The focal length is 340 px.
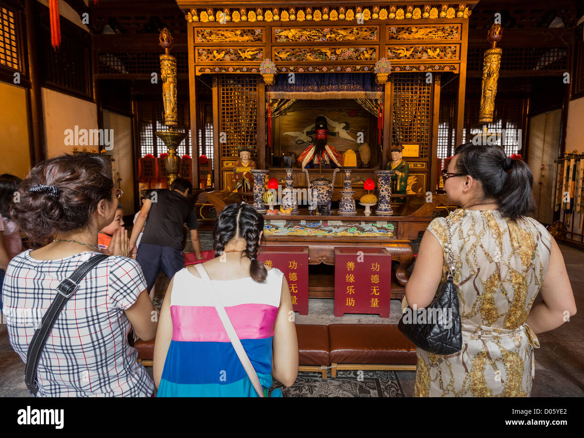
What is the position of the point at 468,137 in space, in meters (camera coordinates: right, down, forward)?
(4.60, -2.13, 8.82)

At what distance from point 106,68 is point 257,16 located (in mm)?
4102

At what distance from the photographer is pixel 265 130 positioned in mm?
6434

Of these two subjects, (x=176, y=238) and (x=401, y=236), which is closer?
(x=176, y=238)

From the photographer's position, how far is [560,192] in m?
6.78

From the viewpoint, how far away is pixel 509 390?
3.94ft

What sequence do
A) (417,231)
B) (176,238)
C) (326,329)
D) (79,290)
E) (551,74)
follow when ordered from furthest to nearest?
(551,74) → (417,231) → (176,238) → (326,329) → (79,290)

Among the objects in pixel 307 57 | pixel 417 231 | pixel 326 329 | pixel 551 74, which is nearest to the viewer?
pixel 326 329

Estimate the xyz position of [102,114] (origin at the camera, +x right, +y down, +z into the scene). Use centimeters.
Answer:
(-434, -238, 774)

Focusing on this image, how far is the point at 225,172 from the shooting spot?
21.0 feet

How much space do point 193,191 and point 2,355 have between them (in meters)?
3.60

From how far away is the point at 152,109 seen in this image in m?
9.54

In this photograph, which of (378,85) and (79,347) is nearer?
(79,347)

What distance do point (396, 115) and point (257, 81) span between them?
8.57 feet

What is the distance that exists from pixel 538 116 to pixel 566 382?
8070 millimetres

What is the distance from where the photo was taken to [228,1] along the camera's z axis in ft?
17.3

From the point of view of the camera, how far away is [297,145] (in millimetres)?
8141

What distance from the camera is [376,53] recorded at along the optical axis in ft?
17.9

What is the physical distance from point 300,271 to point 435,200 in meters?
1.74

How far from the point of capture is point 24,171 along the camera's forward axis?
559 centimetres

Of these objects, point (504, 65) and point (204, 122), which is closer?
point (504, 65)

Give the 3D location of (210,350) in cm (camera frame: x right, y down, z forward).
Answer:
(-25, 39, 101)

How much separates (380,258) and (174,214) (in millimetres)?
1931
